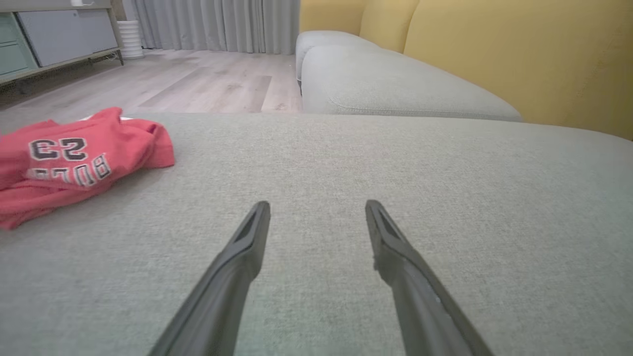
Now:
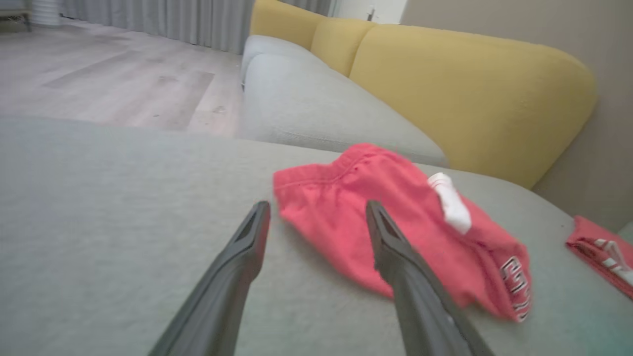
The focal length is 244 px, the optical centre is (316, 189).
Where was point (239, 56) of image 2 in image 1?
[291, 56]
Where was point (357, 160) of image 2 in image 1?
moved
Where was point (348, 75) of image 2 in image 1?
[402, 51]
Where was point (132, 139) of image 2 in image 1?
[235, 117]
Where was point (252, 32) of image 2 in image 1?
[301, 30]
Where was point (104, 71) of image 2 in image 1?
[183, 88]
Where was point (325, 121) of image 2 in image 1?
[385, 93]
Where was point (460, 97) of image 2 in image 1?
[532, 49]
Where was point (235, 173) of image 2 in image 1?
[317, 132]
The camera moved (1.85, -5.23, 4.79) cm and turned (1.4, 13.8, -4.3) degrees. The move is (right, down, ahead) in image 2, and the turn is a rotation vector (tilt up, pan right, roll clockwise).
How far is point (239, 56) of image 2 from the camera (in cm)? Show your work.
Match in image 1: (291, 56)
Lens distortion: small
With the camera's turn undone = (291, 56) rotated by (-1.4, -13.8, 4.3) degrees = (240, 53)
Parallax in y = 53 - 56 = -3 px, too small to triangulate
Estimated depth ≈ 297.4 cm
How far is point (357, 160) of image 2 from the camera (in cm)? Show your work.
Match in image 1: it moved, so can't triangulate
Estimated depth ≈ 22.9 cm
